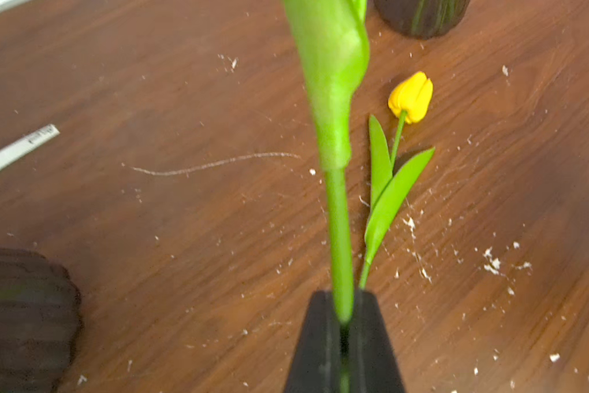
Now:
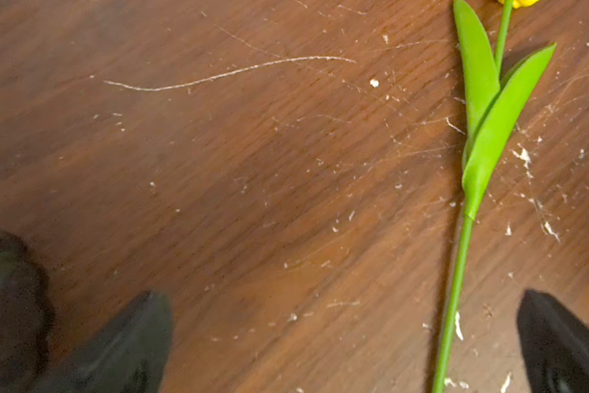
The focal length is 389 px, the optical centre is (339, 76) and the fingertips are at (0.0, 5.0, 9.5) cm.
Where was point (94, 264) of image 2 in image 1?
[112, 292]
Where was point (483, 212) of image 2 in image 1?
[380, 261]
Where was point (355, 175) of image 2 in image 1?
[295, 234]
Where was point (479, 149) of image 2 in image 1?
[375, 217]
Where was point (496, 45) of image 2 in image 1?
[392, 149]
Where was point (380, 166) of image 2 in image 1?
[312, 228]
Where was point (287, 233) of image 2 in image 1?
[245, 273]
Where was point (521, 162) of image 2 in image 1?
[408, 227]
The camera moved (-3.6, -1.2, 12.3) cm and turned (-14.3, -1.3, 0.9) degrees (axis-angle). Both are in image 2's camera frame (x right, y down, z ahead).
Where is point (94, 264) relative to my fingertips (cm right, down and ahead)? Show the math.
Same point in image 1: (112, 292)
Lens distortion: small, but non-square pixels can throw off triangulation
Depth: about 19.1 cm
Right of the camera: about -12.1 cm
Down from the camera: about 8.6 cm
Offset = (right, down, depth) - fingertips = (-12.1, 8.6, 19.1) - (0.0, 5.0, 9.5) = (-12.1, 3.6, 9.6) cm
Between the fingers? no
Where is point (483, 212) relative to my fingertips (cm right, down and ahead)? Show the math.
Same point in image 1: (380, 261)
Lens distortion: small
Without the rotation = (380, 261) rotated by (14.3, 1.3, -0.9) degrees = (387, 152)
Disparity in x = 387 - 483 = -96 px
Pixels from centre = 387 - 339 = 48 px
Depth = (focal length * move right - pixels from centre * move ahead) / disparity = (389 * (-3.6) - 48 * 12.3) / (-96) = (-1400.4 - 590.4) / (-96) = -1990.8 / (-96) = 20.7 cm
Right of the camera: about 7.6 cm
Down from the camera: about 6.7 cm
Offset = (right, down, depth) - fingertips = (7.6, 6.7, 20.7) - (0.0, 5.0, 9.5) = (7.6, 1.7, 11.2) cm
Between the fingers? no
